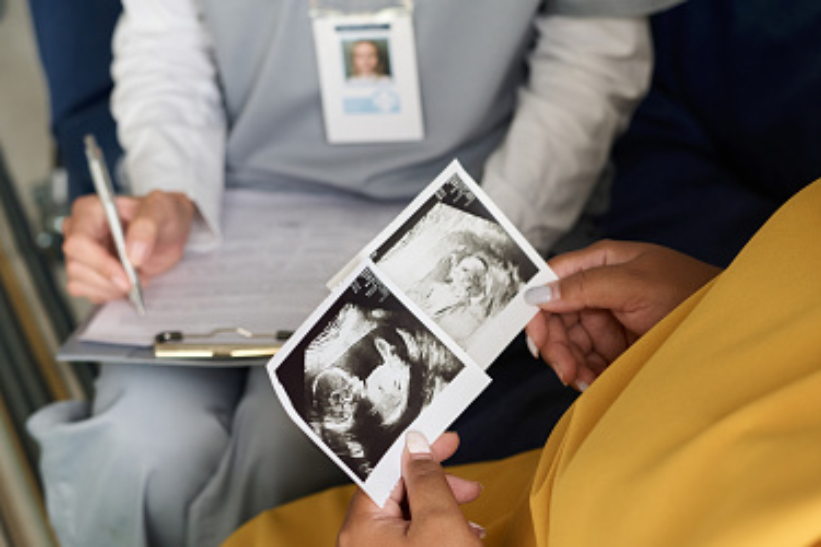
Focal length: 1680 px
Q: Estimate the real-world distance between the white paper form near 250,268 and the id badge near 368,77. Reply in plain English.
A: About 6.8 in apart.
Q: Nearer to camera: the id badge, or the black and white scan photo near 364,375? Reply in plain English.
A: I'd say the black and white scan photo.
Q: How far does the camera sit from the pen? Reply in plain English.
A: Roughly 45.0 in from the viewpoint.
Q: Is the clipboard clip more in the foreground than the point at 90,57? Yes or no?
A: yes
